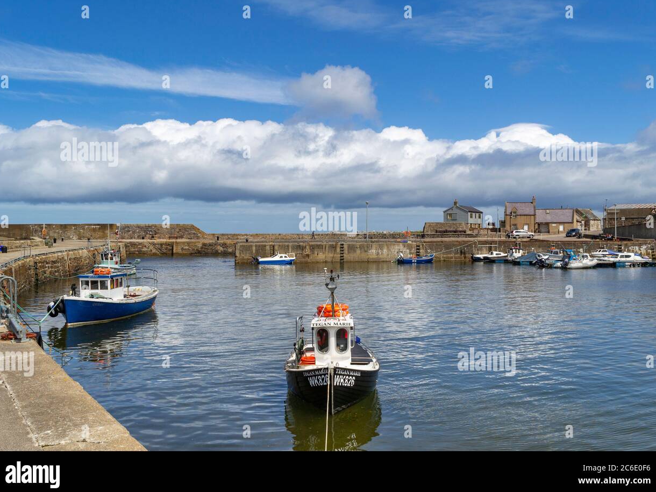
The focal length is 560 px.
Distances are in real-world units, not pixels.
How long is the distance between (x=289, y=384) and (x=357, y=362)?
2.30 metres

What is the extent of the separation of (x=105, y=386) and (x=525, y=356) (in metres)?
16.5

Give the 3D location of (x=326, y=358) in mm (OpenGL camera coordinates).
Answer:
(-54, -3305, -16445)

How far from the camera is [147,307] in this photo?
34241 millimetres

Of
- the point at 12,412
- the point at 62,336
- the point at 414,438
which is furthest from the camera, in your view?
the point at 62,336

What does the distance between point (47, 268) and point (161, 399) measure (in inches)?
1632

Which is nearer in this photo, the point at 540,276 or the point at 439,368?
the point at 439,368

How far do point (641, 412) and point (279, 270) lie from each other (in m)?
56.0

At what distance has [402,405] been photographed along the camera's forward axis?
17.2m

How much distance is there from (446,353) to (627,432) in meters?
9.34

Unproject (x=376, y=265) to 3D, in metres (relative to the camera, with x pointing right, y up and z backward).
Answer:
(6.87, -2.82, -79.43)

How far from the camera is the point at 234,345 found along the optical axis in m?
25.4

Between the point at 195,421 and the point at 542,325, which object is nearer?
the point at 195,421

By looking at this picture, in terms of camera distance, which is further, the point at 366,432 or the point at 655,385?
the point at 655,385

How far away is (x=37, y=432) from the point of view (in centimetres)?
1023

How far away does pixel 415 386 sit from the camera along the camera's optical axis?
19.0 metres

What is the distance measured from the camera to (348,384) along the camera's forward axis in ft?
52.3

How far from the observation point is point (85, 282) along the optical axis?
3079 cm

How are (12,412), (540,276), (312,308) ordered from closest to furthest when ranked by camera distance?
(12,412) → (312,308) → (540,276)

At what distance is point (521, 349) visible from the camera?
24.8 m

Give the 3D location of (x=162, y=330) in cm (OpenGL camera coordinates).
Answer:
(-872, -446, -2966)

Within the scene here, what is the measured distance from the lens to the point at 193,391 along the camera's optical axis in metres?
18.5

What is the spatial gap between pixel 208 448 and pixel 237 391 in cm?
458
